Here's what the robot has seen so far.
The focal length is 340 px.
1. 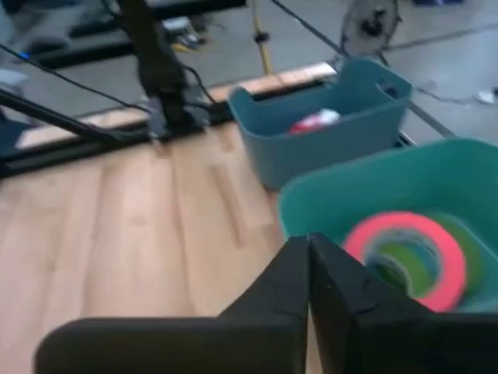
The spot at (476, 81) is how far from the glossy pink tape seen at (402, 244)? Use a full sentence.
A string stretched from the glossy pink tape seen at (402, 244) to the spot at (476, 81) would measure 102.4 inches.
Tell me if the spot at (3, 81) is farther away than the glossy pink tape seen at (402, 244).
yes
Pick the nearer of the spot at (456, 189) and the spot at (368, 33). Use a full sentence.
In the depth comparison of the spot at (456, 189) and the spot at (368, 33), the closer one is the spot at (456, 189).
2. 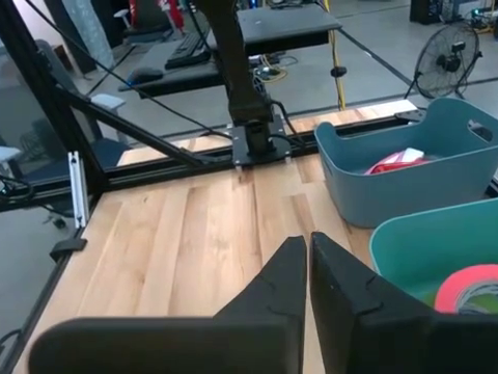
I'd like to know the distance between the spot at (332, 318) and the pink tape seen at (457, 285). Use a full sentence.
The 3D distance between the spot at (332, 318) and the pink tape seen at (457, 285) comes to 13.3 inches.
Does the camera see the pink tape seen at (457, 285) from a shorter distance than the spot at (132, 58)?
yes
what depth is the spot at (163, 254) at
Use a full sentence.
The camera's distance to the spot at (163, 254) comes out to 22.3 inches.
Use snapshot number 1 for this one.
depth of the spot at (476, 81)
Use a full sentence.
In camera coordinates, the spot at (476, 81) has a depth of 91.4 inches.
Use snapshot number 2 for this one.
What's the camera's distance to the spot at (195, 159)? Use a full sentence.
The estimated depth of the spot at (195, 159) from the camera is 28.9 inches.
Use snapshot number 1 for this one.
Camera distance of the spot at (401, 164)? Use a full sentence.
The spot at (401, 164) lies at roughly 15.8 inches from the camera.
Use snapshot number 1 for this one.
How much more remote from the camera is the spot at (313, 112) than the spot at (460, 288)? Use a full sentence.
With the spot at (460, 288) set to zero depth, the spot at (313, 112) sits at 13.7 inches.
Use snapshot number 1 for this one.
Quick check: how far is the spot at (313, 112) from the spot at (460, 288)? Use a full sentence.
The spot at (460, 288) lies at a distance from the spot at (313, 112) of about 16.9 inches.
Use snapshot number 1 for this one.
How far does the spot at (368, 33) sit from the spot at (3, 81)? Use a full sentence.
In the real scene, the spot at (3, 81) and the spot at (368, 33) are separated by 94.2 inches, point to point.
